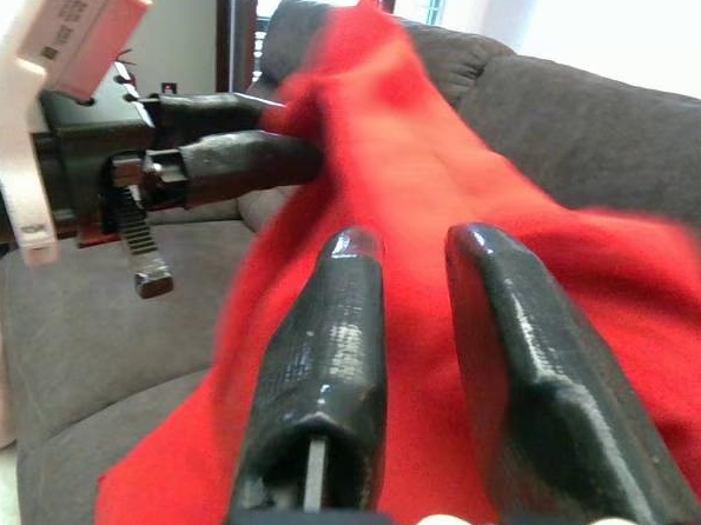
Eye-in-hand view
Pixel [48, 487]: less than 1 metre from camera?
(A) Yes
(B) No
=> A
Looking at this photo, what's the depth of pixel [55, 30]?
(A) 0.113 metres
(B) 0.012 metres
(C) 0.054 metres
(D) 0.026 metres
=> A
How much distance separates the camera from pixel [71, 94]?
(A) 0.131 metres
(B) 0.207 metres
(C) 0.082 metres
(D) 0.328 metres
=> A
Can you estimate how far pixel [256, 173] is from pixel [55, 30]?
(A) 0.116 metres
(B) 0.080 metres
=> B
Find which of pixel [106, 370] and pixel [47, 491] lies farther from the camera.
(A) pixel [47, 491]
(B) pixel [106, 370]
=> B
